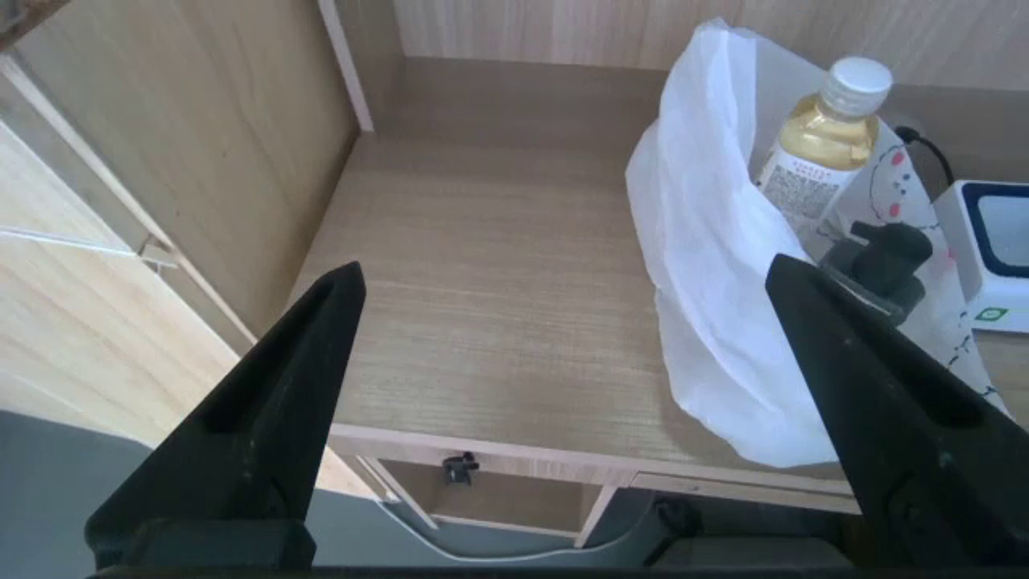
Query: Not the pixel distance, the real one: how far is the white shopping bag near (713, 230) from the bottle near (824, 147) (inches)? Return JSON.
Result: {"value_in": 3.8}
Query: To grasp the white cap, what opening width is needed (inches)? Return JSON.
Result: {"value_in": 1.5}
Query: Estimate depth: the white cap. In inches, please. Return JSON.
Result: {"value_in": 13.5}
